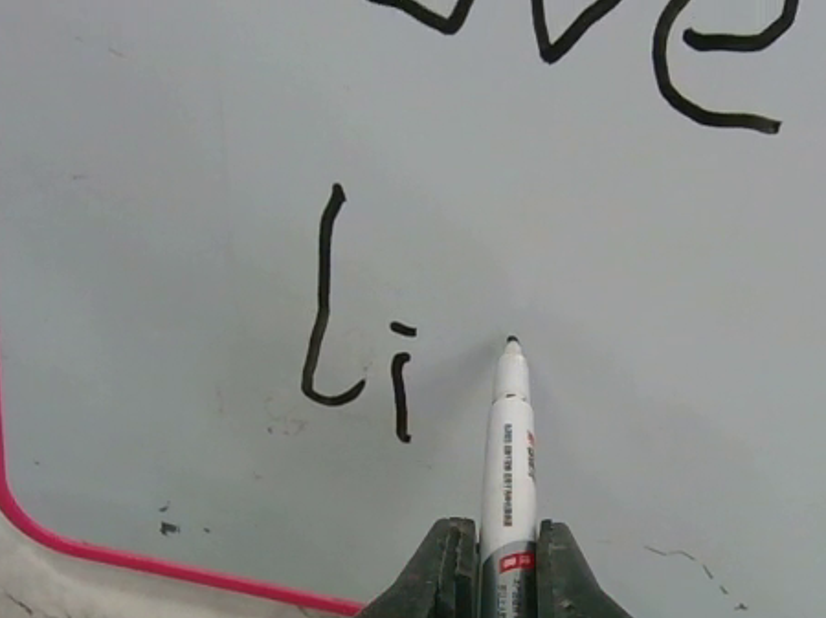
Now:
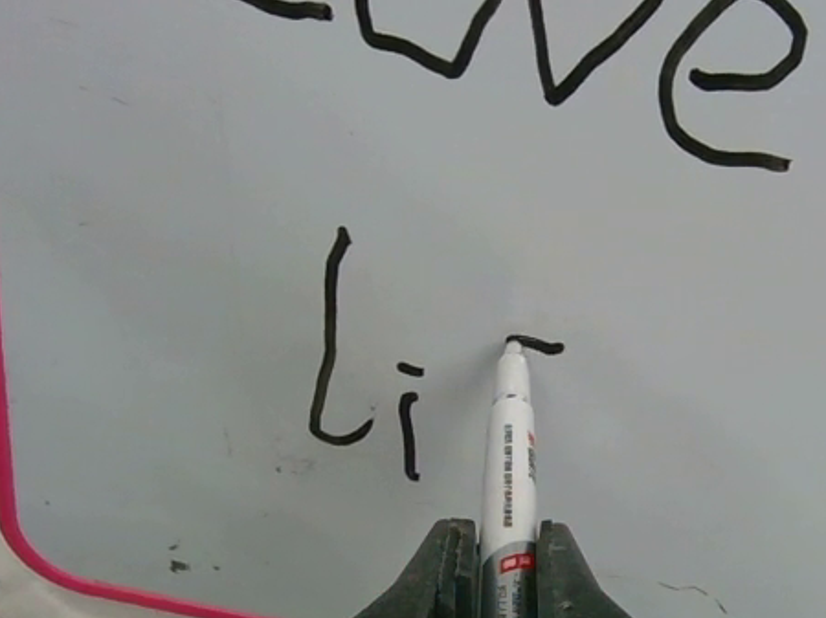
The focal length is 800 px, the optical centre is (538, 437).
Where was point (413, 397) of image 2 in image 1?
[406, 357]
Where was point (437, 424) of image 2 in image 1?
[429, 385]
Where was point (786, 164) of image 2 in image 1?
[777, 126]
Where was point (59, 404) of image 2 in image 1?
[51, 361]
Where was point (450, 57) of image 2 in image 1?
[447, 12]
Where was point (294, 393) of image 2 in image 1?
[287, 351]
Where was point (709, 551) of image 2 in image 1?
[697, 515]
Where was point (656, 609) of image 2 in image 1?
[643, 574]
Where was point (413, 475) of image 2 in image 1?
[405, 437]
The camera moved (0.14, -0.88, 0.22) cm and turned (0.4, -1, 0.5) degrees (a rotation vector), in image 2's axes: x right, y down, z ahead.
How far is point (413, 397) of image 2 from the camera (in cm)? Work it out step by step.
In image 1: (406, 357)
Lens distortion: small
Without the rotation = (406, 357) rotated by (-0.4, 1, -0.5) degrees = (420, 364)
Disparity in y = 364 - 397 = -33 px
Pixels from centre = 364 - 437 = -73 px
Depth = (focal length * move down - pixels from centre * move ahead) / disparity = (800 * (-0.88) - (-73) * 0.22) / (-33) = (-704 - (-16.06)) / (-33) = -687.94 / (-33) = 20.8 cm
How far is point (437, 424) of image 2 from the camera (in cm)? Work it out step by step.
In image 1: (429, 385)
Lens distortion: small
Without the rotation = (429, 385) rotated by (-0.4, 1, -0.5) degrees = (443, 392)
Disparity in y = 392 - 424 = -32 px
Pixels from centre = 392 - 437 = -45 px
Depth = (focal length * move down - pixels from centre * move ahead) / disparity = (800 * (-0.88) - (-45) * 0.22) / (-32) = (-704 - (-9.9)) / (-32) = -694.1 / (-32) = 21.7 cm
